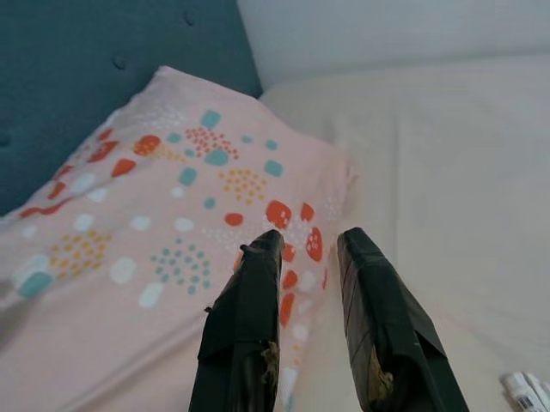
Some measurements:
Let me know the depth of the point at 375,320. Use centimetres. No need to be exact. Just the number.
7
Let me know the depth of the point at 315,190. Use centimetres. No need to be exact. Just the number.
45
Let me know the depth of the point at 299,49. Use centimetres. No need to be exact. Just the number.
86
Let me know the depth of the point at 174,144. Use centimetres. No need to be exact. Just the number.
41
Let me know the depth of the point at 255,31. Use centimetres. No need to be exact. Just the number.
86
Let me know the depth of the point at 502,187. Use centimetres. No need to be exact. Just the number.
48
